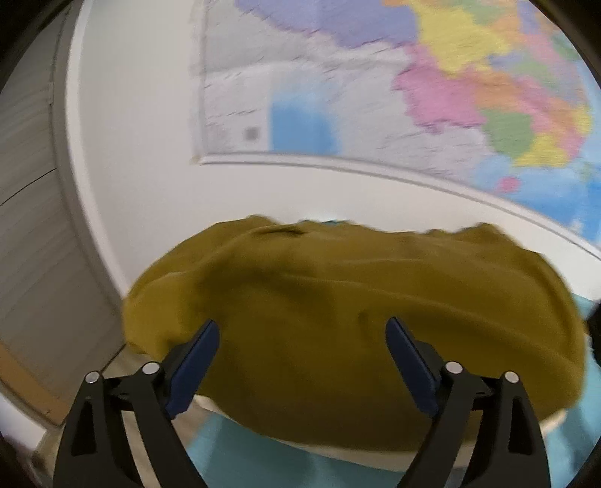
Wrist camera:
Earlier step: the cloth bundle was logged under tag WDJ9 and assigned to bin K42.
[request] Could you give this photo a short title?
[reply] Robot gripper above a mustard-brown cloth
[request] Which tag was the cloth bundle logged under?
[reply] The cloth bundle was logged under tag WDJ9.
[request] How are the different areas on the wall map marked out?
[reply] They are filled in with patches of different colours, such as pink, yellow, green and orange.
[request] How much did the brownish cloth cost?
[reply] The photo can't show its price.
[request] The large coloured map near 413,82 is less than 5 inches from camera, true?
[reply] No
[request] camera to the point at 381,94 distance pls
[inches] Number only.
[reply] 8.8
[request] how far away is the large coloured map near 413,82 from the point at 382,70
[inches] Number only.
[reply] 1.6
